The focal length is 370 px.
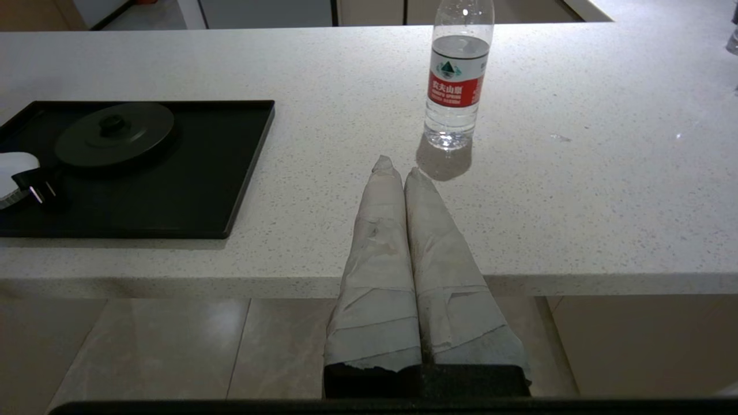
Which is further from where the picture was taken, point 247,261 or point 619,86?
point 619,86

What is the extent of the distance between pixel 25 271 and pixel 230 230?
0.633 feet

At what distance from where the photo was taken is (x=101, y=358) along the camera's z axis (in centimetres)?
111.5

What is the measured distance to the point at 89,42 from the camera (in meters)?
0.718

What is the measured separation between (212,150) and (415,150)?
0.256 metres

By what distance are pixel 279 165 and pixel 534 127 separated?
0.334m

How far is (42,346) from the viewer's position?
40.44 inches

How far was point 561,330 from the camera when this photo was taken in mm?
1111

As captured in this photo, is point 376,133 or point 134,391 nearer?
point 376,133

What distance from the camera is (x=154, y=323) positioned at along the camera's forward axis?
1.184 metres

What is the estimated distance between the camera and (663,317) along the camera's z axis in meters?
0.715

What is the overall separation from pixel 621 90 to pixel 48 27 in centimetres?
308.7

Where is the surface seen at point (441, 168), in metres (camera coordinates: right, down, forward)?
(0.084, -0.051, 0.435)

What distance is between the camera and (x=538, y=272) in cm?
33.6

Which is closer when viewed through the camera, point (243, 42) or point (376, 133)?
point (376, 133)

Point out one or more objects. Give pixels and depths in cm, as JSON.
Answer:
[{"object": "bottle", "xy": [456, 87], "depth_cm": 39.8}]

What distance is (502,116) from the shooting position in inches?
19.90

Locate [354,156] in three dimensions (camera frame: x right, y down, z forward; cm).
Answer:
(-2.0, -6.8, 45.5)
